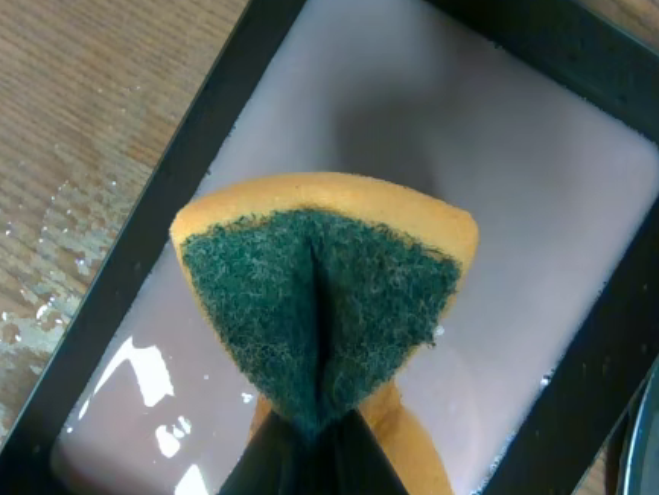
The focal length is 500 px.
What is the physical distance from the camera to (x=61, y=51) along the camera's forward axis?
0.643ft

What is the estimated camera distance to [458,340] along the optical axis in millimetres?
211

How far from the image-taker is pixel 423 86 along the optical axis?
0.666 feet

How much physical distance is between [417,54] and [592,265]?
0.379 ft

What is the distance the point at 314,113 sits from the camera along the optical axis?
20.1 cm

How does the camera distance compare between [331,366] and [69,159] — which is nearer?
[331,366]

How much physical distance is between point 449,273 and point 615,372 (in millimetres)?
149

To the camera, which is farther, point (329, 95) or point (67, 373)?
point (329, 95)

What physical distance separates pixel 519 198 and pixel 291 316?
6.19 inches

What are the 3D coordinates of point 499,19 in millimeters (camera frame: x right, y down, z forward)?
(65, -88, 191)

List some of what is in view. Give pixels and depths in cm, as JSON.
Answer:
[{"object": "maroon tray", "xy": [463, 175], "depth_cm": 20.7}]

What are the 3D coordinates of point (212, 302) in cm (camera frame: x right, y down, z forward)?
(-1.9, 0.9, 8.1)

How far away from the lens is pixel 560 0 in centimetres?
17.2

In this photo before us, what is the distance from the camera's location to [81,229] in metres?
0.201

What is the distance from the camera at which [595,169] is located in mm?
209

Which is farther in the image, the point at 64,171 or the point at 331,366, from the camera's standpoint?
the point at 64,171

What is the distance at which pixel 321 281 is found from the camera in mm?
83

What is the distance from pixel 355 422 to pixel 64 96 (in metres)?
0.185
